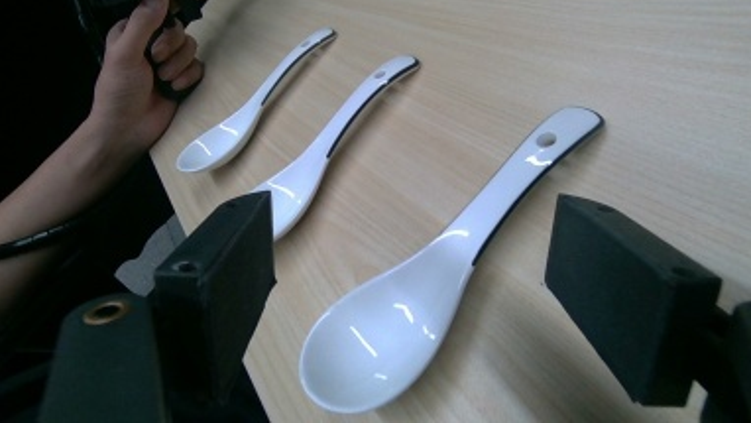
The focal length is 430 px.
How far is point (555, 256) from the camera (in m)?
0.097
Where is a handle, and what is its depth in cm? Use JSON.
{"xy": [573, 122], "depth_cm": 14.8}
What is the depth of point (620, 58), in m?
0.155
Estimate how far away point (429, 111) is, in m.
0.200
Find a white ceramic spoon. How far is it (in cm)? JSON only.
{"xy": [291, 183], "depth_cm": 21.4}
